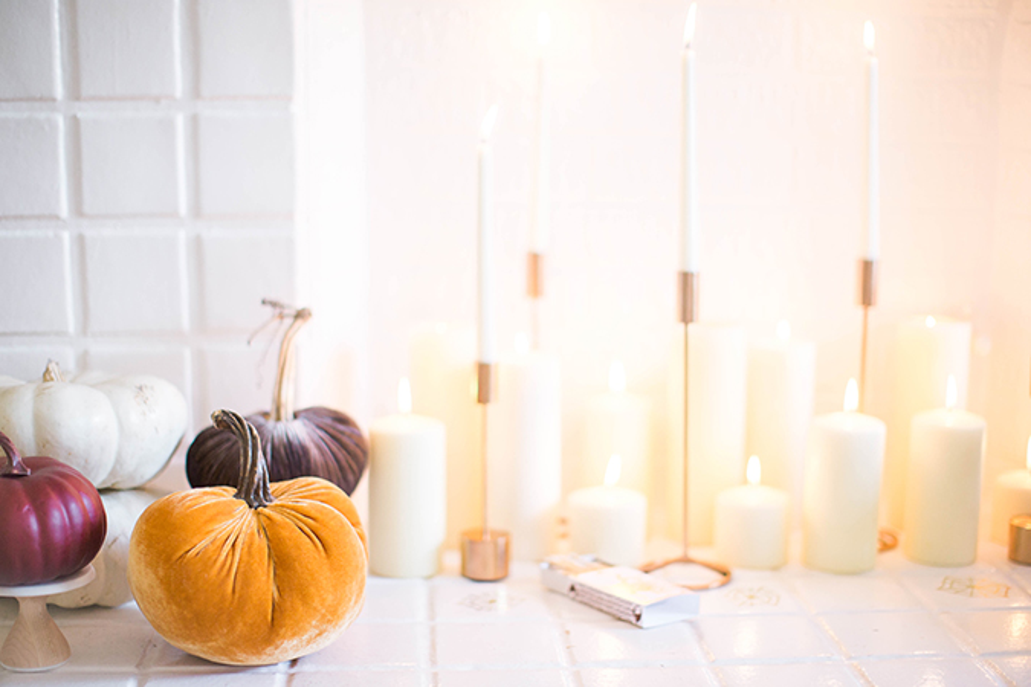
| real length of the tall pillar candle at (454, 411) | 0.24m. |
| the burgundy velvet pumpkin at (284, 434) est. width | 0.17m. |
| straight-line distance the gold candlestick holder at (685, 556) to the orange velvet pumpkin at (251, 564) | 0.49m. |
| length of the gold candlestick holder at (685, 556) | 0.31m. |
